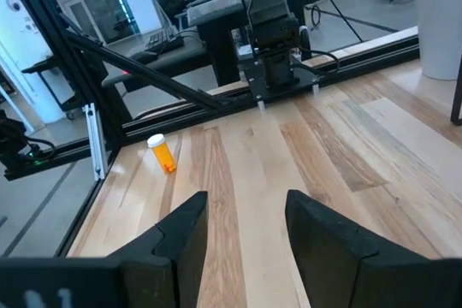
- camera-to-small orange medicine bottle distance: 42.2 cm.
